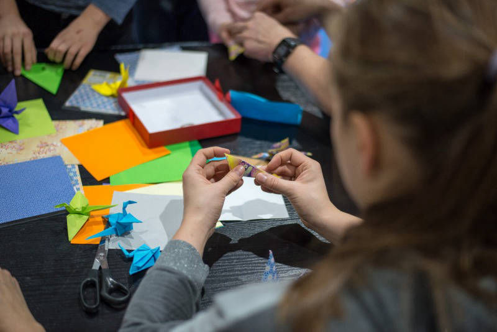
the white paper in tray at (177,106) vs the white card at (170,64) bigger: white paper in tray
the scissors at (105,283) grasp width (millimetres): 70
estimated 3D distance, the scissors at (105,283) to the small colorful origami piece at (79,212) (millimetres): 156
